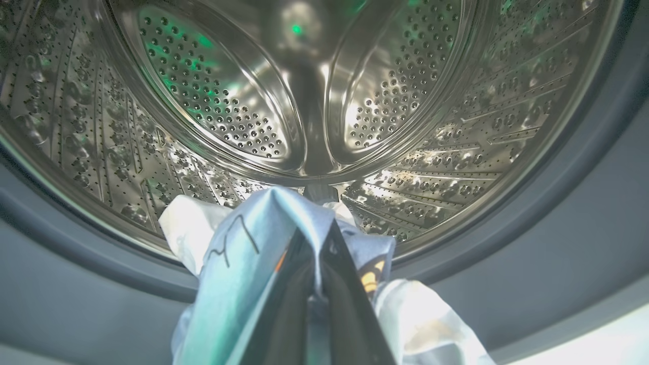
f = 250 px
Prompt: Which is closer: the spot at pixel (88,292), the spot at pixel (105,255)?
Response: The spot at pixel (88,292)

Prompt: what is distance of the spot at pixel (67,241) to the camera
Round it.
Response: Approximately 15 centimetres

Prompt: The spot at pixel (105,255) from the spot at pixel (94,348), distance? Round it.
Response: Approximately 6 centimetres

